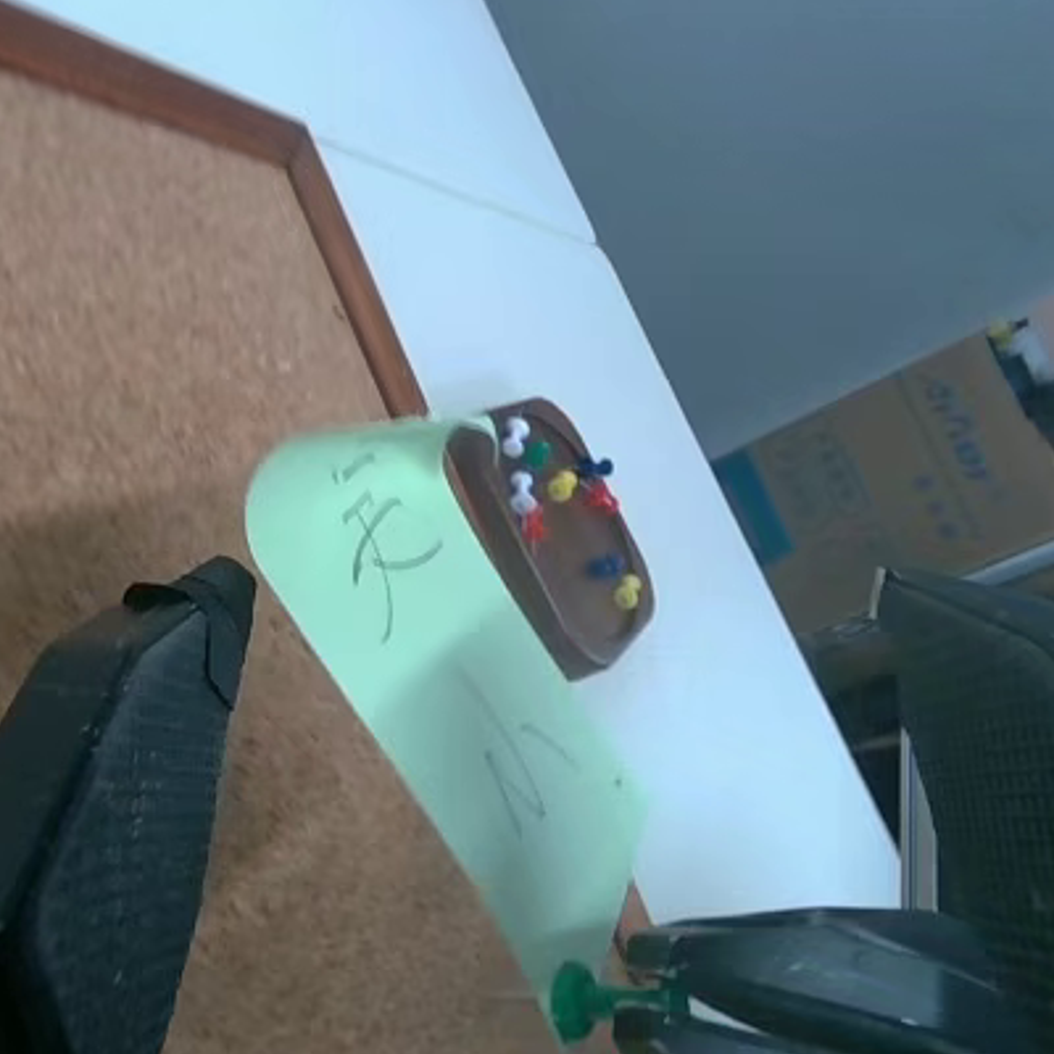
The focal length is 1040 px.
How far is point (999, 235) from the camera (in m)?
0.799
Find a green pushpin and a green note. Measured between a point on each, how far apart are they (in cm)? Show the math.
Green pushpin: at (581, 999), depth ≈ 9.9 cm
Green note: at (364, 546), depth ≈ 12.9 cm
Gap across the image ≈ 4.9 cm
Depth gap = 12.9 - 9.9 = 3.0 cm
Total distance = sqrt(gap across the image^2 + depth gap^2) = sqrt(4.9^2 + 3.0^2) = 5.7 cm
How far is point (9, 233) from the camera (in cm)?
18.2
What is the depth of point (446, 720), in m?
0.124
